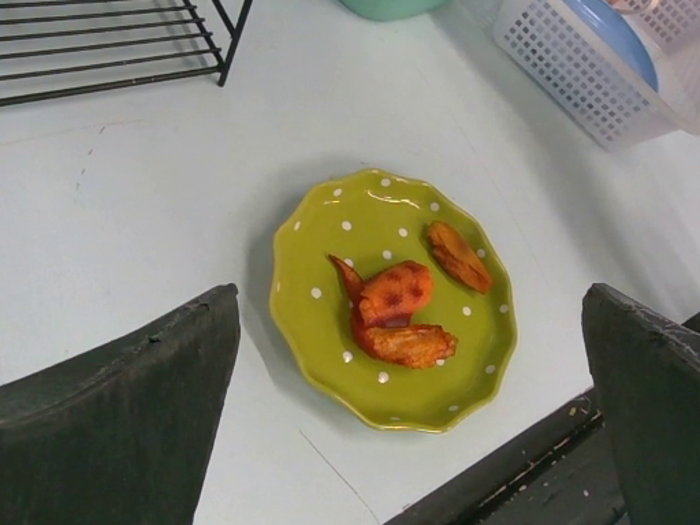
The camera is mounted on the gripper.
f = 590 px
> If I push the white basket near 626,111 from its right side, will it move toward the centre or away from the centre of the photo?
toward the centre
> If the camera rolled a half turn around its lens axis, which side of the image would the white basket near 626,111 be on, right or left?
left
